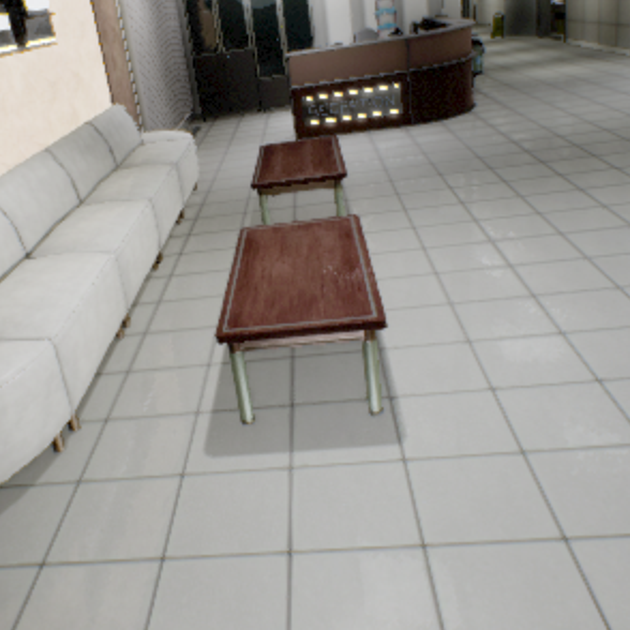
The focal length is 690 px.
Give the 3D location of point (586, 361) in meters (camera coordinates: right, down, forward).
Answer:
(1.36, 0.21, 3.77)

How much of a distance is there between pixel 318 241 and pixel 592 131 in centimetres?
516

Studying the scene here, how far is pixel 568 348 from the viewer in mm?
3897

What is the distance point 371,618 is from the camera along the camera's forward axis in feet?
8.05

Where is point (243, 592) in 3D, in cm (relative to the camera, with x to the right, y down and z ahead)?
(-28, 99, 258)

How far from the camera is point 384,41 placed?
8925mm

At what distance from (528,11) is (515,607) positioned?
1754 centimetres

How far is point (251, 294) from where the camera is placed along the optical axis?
362 cm

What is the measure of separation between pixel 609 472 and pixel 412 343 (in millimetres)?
1333

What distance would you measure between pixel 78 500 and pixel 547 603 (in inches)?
76.0

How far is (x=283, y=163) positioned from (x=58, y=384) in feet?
11.6

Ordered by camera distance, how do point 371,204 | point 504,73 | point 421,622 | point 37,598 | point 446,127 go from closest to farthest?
point 421,622, point 37,598, point 371,204, point 446,127, point 504,73

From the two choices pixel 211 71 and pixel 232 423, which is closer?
pixel 232 423

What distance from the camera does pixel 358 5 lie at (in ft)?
38.9

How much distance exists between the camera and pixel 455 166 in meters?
7.43

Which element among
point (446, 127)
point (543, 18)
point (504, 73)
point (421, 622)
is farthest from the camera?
point (543, 18)

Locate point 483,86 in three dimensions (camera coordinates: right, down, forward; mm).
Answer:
(2773, -3913, 11727)

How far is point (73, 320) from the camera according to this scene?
351cm

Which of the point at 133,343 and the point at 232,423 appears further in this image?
the point at 133,343

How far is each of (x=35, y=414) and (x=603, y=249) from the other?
3.91 meters

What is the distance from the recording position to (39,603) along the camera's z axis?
2584 mm

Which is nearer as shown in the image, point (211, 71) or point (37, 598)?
point (37, 598)

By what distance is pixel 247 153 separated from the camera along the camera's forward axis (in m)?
9.30
